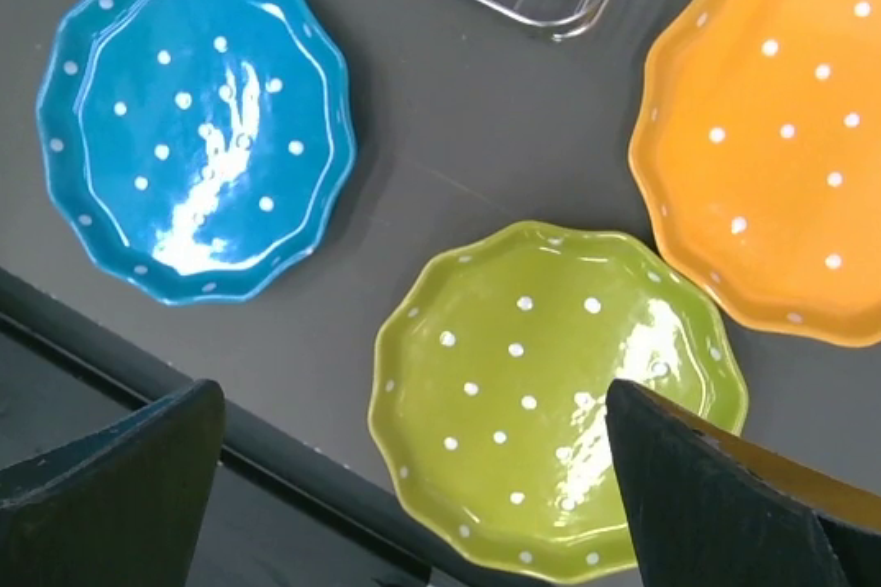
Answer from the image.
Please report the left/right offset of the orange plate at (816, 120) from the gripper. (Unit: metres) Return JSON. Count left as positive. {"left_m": -0.190}
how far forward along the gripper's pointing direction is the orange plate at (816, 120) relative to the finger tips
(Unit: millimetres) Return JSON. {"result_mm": 183}
